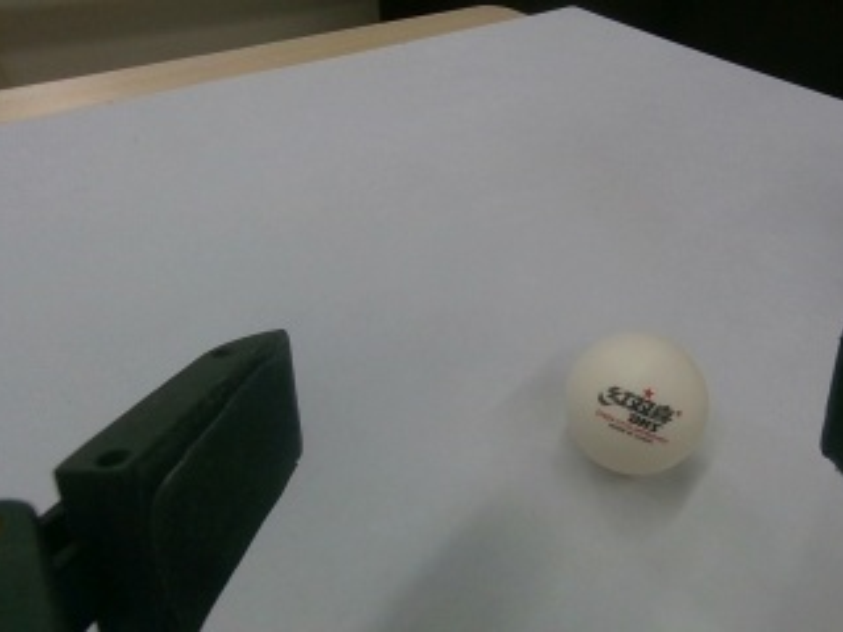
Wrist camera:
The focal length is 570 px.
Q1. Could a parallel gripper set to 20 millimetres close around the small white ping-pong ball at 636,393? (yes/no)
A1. No

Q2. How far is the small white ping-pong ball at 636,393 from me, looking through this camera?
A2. Around 14.4 centimetres

